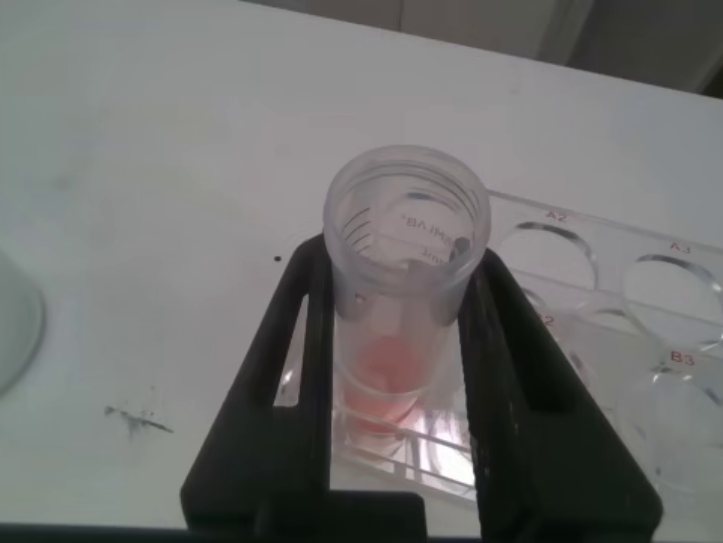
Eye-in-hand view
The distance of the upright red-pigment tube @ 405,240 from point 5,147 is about 227 millimetres.
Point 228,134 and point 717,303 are 239 millimetres apart.
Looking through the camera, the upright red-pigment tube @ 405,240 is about 132 millimetres away.
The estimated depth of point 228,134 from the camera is 249 millimetres.
